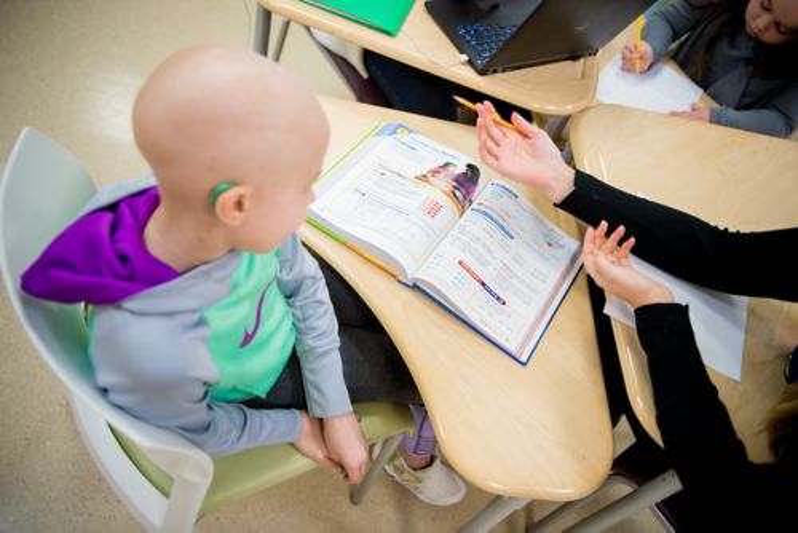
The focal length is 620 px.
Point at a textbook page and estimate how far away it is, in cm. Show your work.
Position in the image: (503, 270)
Opposite edges: (490, 182), (519, 361)
Apparent size = √((519 - 490)² + (361 - 182)²) = 181 px
True size ≈ 27.4 cm
Depth = focal length × true size / apparent size = 620 × 27.4 / 181 = 93.9 cm
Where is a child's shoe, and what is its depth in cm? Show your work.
Position in the image: (426, 479)
Opposite edges: (372, 455), (465, 495)
Apparent size = √((465 - 372)² + (495 - 455)²) = 101 px
True size ≈ 21.3 cm
Depth = focal length × true size / apparent size = 620 × 21.3 / 101 = 130.8 cm
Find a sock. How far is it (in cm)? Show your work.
Position in the image: (420, 434)
Opposite edges: (420, 406), (420, 458)
Apparent size = 458 - 406 = 52 px
True size ≈ 9.8 cm
Depth = focal length × true size / apparent size = 620 × 9.8 / 52 = 116.8 cm
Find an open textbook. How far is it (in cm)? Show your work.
Position in the image: (449, 233)
Opposite edges: (337, 163), (557, 307)
Apparent size = √((557 - 337)² + (307 - 163)²) = 263 px
True size ≈ 40.3 cm
Depth = focal length × true size / apparent size = 620 × 40.3 / 263 = 95.0 cm
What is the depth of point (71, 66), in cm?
182.2
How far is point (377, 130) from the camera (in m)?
1.067
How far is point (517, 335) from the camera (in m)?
0.892
